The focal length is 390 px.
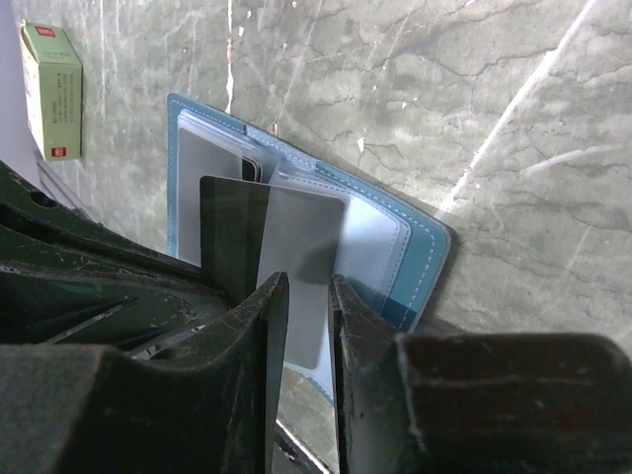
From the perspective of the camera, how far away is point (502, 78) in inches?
3.80

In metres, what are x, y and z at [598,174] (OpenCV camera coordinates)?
(0.062, -0.014, 0.087)

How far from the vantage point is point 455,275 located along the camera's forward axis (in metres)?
0.12

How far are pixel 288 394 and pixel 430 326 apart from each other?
11.0 cm

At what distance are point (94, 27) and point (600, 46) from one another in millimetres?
336

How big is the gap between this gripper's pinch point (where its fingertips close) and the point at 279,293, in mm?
30

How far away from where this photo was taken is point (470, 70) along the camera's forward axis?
10.2cm

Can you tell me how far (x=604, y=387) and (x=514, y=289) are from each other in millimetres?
80

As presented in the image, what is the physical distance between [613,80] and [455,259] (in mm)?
58

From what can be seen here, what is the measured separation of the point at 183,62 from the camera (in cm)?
20.9

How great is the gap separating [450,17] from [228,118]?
3.97 inches

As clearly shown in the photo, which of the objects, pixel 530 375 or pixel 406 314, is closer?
pixel 530 375

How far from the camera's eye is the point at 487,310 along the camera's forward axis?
0.374ft

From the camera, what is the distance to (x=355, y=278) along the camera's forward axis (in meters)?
0.14

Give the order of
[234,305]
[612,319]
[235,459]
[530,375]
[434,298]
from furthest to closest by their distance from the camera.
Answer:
1. [234,305]
2. [434,298]
3. [612,319]
4. [235,459]
5. [530,375]

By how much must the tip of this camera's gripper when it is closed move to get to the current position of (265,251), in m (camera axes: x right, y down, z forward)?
(-0.021, -0.010, 0.013)

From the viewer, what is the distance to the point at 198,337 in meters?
0.09

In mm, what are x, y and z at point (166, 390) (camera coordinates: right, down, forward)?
(-16, 16, 40)

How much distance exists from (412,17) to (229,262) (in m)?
0.12

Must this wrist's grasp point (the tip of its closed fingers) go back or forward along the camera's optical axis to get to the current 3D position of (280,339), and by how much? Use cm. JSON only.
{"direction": "back", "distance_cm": 3.1}

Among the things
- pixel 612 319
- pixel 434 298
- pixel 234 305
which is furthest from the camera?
pixel 234 305

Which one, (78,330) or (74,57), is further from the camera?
(74,57)

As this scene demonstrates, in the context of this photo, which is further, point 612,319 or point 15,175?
point 15,175

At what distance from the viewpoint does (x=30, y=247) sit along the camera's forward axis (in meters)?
0.13

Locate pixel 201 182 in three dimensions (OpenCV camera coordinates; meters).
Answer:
(-0.050, -0.021, 0.159)

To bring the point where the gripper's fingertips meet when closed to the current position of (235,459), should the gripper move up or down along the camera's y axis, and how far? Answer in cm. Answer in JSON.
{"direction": "down", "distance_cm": 2.3}

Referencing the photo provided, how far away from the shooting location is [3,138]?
548 millimetres
